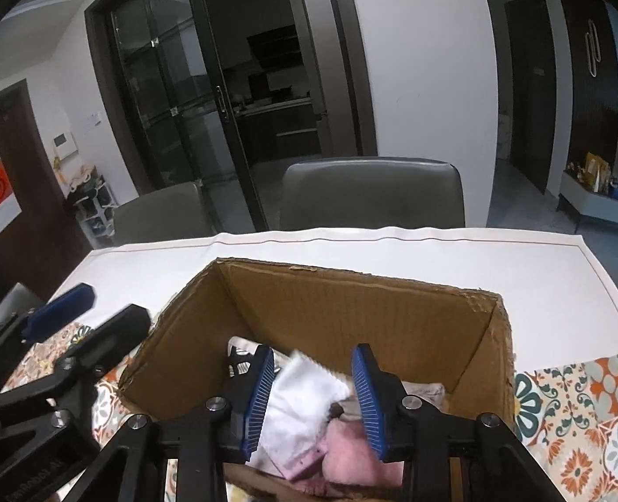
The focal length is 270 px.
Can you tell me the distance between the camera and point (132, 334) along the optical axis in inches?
3.73

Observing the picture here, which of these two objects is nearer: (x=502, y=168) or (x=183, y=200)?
(x=183, y=200)

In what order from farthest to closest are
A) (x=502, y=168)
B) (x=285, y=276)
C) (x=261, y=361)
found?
(x=502, y=168), (x=285, y=276), (x=261, y=361)

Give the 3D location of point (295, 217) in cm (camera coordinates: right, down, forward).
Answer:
(-2.8, -6.8, 55.2)

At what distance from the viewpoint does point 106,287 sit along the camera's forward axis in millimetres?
518

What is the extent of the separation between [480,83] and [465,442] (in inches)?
50.38

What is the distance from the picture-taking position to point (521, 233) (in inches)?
15.38

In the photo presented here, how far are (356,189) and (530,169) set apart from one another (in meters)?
2.820

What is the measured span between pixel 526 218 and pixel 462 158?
1096mm

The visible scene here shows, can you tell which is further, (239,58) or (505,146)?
(239,58)

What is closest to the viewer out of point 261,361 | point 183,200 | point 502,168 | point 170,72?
point 261,361

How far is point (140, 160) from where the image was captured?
1.504m

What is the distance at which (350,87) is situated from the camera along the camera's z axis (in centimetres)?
105.6

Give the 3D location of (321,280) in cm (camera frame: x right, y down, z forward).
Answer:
(0.9, 2.1, 18.7)

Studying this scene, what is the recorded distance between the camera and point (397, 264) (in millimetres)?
397

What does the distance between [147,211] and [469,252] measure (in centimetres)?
74.9

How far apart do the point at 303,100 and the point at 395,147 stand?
2.066 metres

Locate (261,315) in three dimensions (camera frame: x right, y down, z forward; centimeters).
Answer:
(-4.5, 6.0, 24.6)

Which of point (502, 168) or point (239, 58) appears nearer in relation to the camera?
point (502, 168)

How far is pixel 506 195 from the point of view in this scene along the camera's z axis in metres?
1.873

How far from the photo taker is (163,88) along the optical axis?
1.208 metres

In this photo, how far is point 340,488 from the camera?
0.152m

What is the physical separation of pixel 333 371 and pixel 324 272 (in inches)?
5.25
